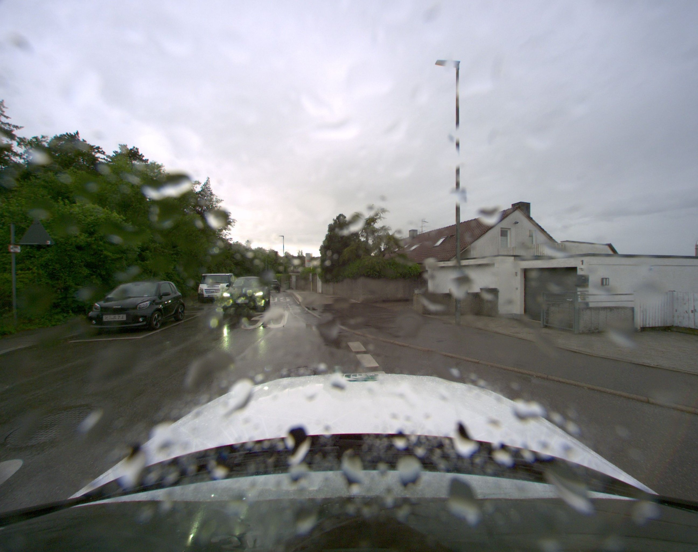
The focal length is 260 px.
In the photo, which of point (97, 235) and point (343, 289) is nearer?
point (97, 235)

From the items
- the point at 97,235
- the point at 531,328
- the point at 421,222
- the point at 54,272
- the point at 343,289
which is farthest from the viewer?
the point at 421,222

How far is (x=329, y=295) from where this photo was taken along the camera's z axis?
19206mm

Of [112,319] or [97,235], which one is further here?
[97,235]

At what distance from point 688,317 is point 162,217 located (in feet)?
86.3

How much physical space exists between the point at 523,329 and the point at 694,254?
31.8 feet

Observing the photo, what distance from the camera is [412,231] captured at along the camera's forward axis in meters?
30.9

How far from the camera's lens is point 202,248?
800 inches

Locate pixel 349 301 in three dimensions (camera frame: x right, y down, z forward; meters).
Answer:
(-0.24, 1.58, 15.46)

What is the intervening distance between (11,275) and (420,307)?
1316 cm

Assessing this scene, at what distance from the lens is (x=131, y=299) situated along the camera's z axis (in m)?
7.70

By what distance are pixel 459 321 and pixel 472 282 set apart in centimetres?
629

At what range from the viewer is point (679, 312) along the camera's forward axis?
24.3 ft

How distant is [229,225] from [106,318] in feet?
90.0

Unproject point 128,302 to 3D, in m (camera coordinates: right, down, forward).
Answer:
(-6.70, 0.83, 7.74)

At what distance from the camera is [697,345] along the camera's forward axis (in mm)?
5520

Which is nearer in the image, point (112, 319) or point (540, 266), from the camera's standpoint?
point (112, 319)

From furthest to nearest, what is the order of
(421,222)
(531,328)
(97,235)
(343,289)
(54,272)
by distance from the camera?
(421,222), (343,289), (97,235), (54,272), (531,328)

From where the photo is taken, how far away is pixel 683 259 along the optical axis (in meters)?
9.36

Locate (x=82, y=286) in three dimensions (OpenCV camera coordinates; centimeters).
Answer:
(-1006, 42, 969)

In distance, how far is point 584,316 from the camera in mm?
7112

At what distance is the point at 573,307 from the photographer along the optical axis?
7.21 m

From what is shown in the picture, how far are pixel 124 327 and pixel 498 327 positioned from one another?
10783 millimetres
